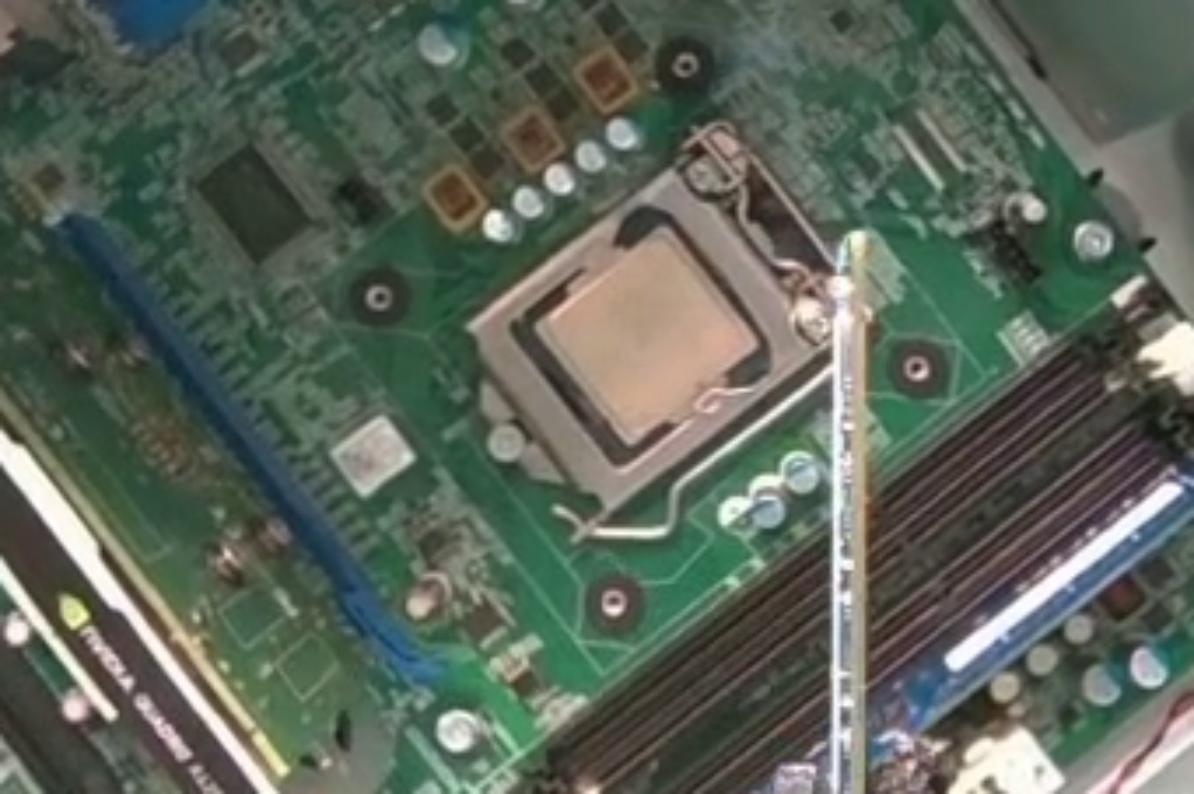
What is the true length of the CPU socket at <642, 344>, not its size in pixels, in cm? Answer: About 6.8 cm
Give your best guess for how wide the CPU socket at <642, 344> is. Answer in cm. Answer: About 4.6 cm
